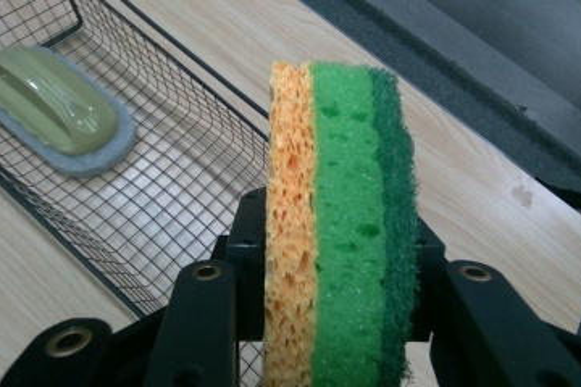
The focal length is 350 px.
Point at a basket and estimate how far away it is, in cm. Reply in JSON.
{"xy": [137, 220], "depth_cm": 29.8}
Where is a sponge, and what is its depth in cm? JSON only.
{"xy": [47, 102], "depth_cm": 26.6}
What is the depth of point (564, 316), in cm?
33.8
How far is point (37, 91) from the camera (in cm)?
27.0
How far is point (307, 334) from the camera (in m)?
0.06
